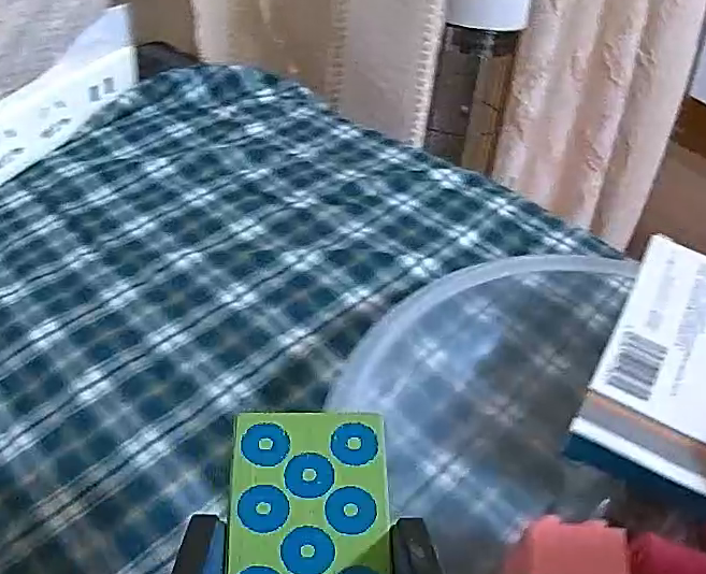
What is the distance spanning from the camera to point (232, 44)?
1.762 ft

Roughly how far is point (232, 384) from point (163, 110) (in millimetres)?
246

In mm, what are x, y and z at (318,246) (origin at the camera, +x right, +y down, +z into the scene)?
(-16, -20, 320)

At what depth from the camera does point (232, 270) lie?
11.82 inches

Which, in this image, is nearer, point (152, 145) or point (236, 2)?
point (152, 145)

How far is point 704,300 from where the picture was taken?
9.16 inches

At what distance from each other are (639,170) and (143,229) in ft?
4.30

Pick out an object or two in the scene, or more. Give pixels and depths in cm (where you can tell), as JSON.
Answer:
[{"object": "white power strip", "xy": [12, 134], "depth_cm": 34.6}, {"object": "clear plastic bowl", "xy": [447, 323]}]

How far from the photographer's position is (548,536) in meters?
0.18

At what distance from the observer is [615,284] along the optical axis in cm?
28.6

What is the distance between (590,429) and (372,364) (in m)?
0.08

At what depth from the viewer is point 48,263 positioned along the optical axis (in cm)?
29.8

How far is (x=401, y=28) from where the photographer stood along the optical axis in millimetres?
515

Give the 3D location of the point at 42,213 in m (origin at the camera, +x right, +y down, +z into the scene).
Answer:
(-0.167, -0.043, 0.331)

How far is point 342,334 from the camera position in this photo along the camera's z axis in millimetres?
273

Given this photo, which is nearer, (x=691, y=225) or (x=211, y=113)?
(x=211, y=113)

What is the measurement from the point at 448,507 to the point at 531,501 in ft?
0.10

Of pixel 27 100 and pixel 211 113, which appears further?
pixel 211 113
